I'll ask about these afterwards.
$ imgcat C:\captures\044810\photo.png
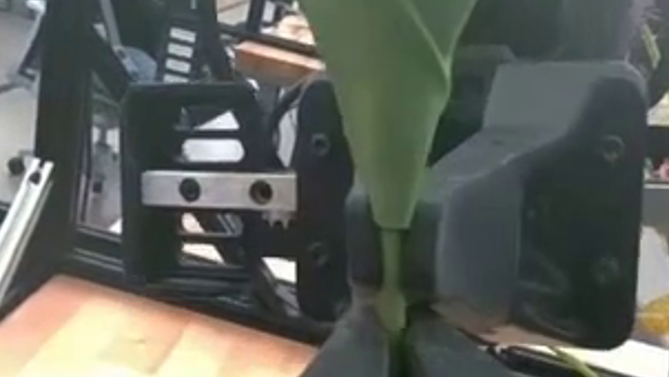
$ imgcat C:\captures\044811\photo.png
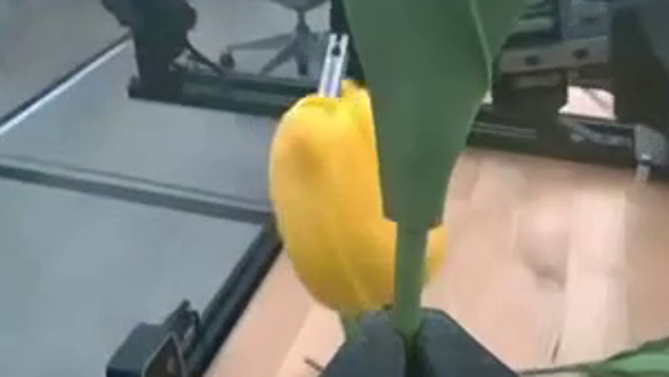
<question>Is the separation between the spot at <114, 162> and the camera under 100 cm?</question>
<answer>No.</answer>
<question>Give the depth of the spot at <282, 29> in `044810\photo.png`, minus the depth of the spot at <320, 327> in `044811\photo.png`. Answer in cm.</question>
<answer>158.2 cm.</answer>
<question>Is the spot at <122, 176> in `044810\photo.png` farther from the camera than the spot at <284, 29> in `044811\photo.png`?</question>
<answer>No.</answer>
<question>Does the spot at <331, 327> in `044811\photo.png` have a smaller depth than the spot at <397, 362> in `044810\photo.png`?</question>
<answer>No.</answer>
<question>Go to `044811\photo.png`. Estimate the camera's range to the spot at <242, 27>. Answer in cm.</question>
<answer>303.9 cm.</answer>
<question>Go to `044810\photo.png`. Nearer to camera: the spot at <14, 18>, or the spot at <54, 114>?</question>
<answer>The spot at <54, 114>.</answer>
